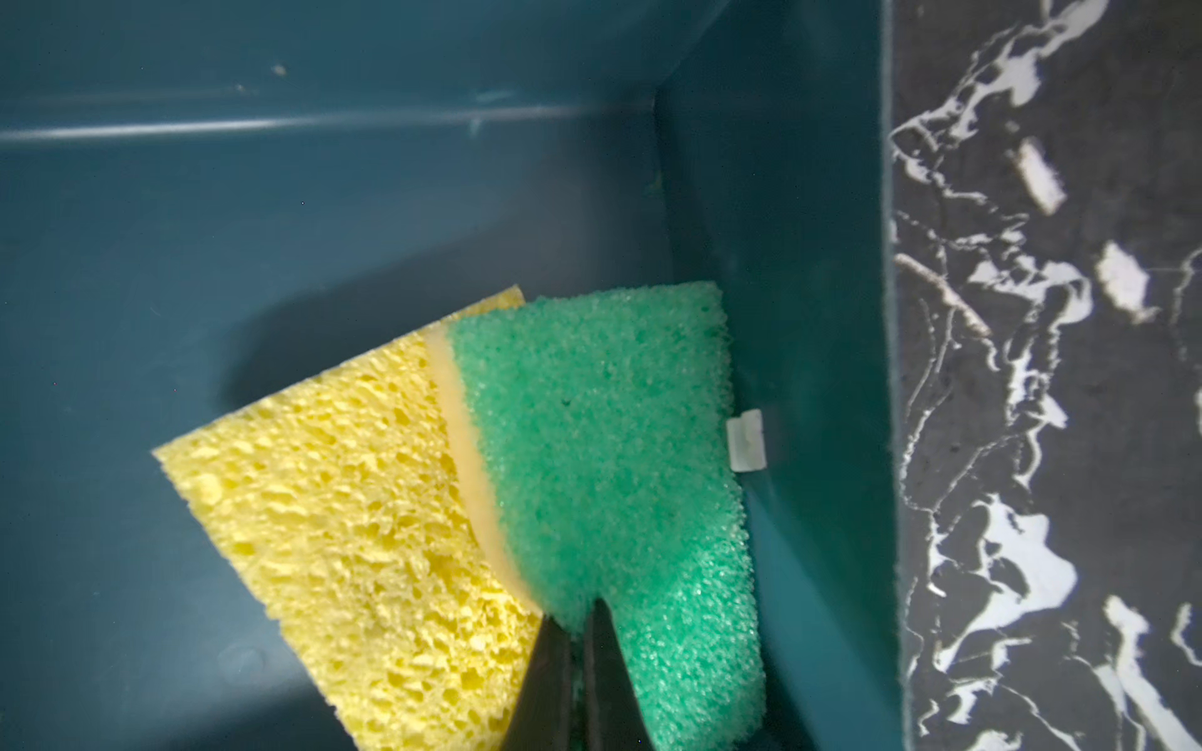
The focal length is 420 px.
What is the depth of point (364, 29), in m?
0.08
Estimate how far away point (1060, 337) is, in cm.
11.9
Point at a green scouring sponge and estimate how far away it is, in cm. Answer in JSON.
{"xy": [582, 387], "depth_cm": 8.7}
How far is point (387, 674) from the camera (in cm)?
8.5
